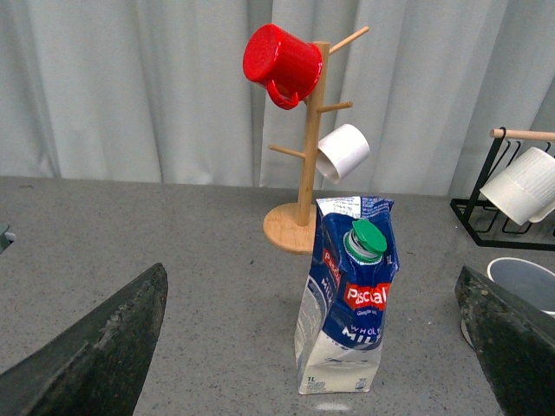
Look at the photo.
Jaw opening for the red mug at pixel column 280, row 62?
9.2 centimetres
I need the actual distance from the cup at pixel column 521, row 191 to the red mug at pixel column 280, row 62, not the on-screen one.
40.4 centimetres
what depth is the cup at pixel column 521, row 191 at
50.9 centimetres
